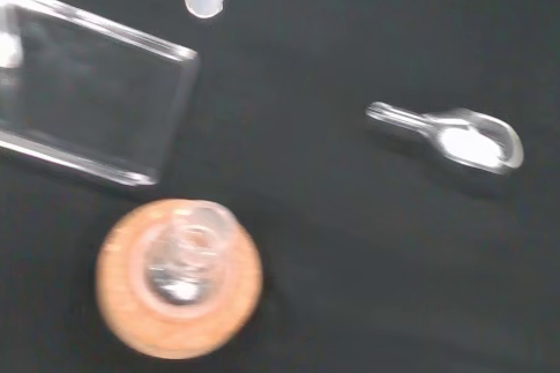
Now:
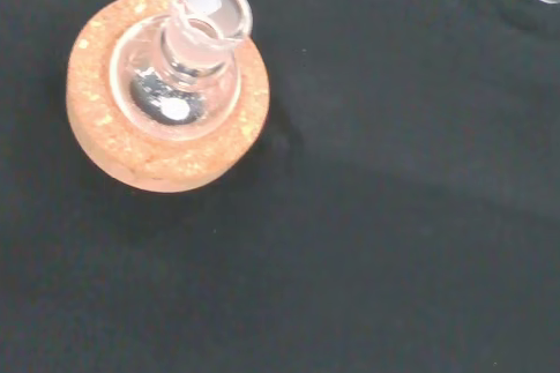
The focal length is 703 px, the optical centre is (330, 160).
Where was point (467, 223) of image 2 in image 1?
[437, 369]
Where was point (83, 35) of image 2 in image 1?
[110, 240]
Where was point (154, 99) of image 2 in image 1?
[168, 287]
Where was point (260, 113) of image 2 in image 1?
[253, 290]
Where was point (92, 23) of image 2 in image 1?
[118, 230]
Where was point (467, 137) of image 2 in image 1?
[433, 293]
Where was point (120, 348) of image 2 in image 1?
out of view
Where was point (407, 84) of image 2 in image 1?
[378, 251]
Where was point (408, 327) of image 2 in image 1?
out of view
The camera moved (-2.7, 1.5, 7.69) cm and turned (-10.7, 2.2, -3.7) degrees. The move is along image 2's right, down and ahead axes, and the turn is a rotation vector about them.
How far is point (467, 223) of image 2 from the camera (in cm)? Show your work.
Same point in image 1: (437, 369)
Lens distortion: small
Without the rotation = (437, 369) rotated by (10.7, -2.2, 3.7) degrees = (397, 237)
Shift in x = 397 - 467 = -70 px
Pixels from centre = 397 - 330 = 67 px
Depth = (focal length · move right - pixels from centre · move ahead) / shift = (703 · (-2.7) - 67 · 7.69) / (-70) = (-1898.1 - 515.23) / (-70) = -2413.33 / (-70) = 34.5 cm
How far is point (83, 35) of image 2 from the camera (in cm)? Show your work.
Same point in image 1: (110, 240)
Lens distortion: small
Without the rotation = (110, 240) rotated by (10.7, -2.2, 3.7) degrees = (80, 93)
Shift in y = 93 - 35 = 58 px
Pixels from centre = 93 - 160 = -67 px
Depth = (focal length · move down - pixels from centre · move ahead) / shift = (703 · 1.5 - (-67) · 7.69) / 58 = (1054.5 - (-515.23)) / 58 = 1569.73 / 58 = 27.1 cm
